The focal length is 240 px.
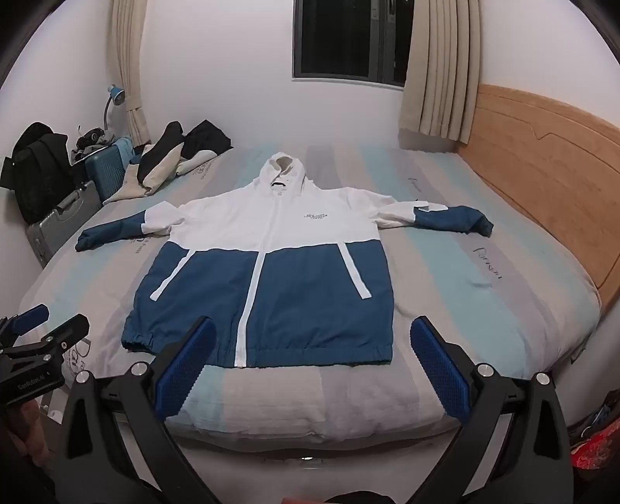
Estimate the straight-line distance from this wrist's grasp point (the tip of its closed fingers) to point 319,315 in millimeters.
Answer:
254

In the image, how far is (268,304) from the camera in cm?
38.8

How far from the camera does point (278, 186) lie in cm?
81.8

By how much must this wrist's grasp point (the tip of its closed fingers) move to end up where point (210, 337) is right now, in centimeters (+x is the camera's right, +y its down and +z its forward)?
(-5.1, 0.3, -3.2)

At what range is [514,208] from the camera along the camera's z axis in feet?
2.627

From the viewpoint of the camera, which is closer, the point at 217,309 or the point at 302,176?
the point at 217,309

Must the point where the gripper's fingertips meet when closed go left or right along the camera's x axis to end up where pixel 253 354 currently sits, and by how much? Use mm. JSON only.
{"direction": "left", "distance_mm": 94}

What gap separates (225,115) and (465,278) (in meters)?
1.326

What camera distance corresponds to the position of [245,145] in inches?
47.84

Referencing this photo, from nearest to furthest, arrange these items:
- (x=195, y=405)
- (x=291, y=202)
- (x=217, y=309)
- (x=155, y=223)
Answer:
(x=195, y=405) < (x=217, y=309) < (x=155, y=223) < (x=291, y=202)

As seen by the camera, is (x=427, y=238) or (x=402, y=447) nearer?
(x=402, y=447)

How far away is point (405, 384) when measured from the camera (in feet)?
0.953

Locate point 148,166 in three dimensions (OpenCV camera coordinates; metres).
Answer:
(-0.770, -0.387, 0.833)

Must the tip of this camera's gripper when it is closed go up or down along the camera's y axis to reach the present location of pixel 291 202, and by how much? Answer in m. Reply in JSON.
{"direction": "up", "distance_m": 0.190}

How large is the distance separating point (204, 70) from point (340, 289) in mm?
1319

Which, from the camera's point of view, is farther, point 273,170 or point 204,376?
point 273,170

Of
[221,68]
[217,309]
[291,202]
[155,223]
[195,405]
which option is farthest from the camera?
[221,68]

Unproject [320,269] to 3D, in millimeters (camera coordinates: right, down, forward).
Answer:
(8, 36, 464)

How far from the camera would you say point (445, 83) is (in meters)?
0.903

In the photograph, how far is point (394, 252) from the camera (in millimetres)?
537

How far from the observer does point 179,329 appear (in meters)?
0.332

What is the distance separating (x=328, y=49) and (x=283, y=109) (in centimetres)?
44.2

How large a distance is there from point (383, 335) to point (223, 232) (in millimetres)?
454

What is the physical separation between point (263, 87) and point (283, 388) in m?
1.306

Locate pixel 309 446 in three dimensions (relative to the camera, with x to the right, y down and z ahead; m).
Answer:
(-0.011, 0.290, 0.264)

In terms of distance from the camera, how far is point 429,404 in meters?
0.268

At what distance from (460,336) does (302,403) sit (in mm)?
290
